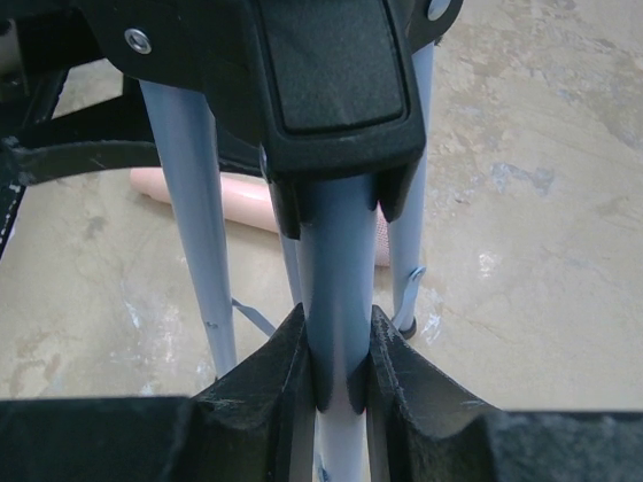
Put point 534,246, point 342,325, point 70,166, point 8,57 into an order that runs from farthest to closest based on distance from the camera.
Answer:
1. point 534,246
2. point 70,166
3. point 8,57
4. point 342,325

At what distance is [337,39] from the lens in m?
0.077

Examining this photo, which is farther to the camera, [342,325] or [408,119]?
[342,325]

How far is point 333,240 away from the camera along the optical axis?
3.40 inches

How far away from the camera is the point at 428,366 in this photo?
0.311 ft

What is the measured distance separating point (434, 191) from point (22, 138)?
12.83 inches

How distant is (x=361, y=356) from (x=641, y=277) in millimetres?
369

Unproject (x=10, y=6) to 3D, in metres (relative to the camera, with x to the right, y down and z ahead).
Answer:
(-0.086, -0.065, 0.143)

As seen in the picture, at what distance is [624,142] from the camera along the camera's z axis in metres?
0.452

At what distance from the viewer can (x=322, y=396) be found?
121 millimetres

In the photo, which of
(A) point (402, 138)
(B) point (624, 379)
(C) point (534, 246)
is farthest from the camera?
(C) point (534, 246)

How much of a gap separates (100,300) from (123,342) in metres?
0.042

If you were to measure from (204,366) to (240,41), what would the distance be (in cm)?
31.7

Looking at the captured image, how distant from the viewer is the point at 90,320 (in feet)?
1.257

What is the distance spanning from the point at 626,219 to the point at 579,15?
267 millimetres

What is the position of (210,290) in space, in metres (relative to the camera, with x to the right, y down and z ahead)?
(-0.038, 0.017, 0.172)

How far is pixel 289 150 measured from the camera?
0.239 feet

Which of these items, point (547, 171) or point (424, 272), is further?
point (547, 171)

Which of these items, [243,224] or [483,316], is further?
[243,224]

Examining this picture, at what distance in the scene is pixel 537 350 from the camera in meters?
0.359

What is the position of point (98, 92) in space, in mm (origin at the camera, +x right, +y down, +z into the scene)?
(-220, -146, 504)

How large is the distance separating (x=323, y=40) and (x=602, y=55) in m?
0.549

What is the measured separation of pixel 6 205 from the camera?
17.16 inches
